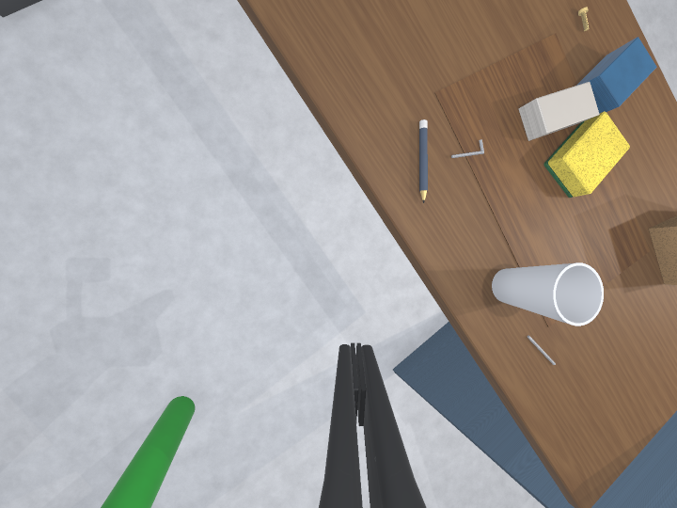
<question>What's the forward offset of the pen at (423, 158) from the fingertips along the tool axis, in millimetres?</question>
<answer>305 mm</answer>
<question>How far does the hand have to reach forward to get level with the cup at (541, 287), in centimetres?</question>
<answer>19.8 cm</answer>
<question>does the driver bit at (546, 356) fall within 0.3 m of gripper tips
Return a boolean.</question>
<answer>false</answer>
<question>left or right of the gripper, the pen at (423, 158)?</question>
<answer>right</answer>
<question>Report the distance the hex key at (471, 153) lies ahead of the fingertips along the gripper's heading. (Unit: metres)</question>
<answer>0.328 m</answer>
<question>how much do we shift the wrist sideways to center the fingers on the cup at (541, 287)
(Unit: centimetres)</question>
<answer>21.5 cm right</answer>
